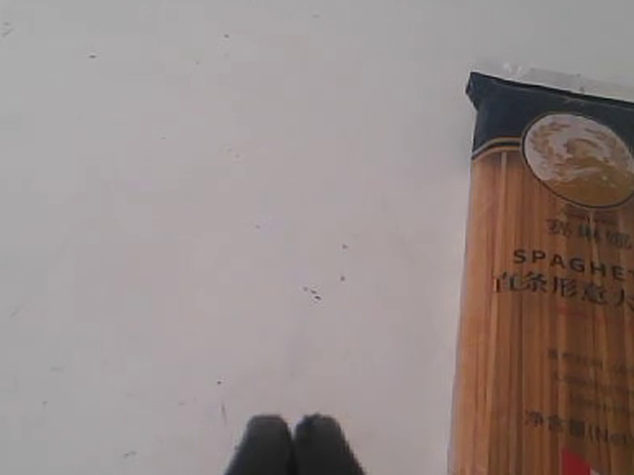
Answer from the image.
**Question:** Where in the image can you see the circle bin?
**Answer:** This photo doesn't show any circle bin.

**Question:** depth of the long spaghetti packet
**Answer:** 0.280 metres

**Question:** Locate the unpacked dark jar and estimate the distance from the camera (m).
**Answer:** I can't tell, because I don't see any unpacked dark jar.

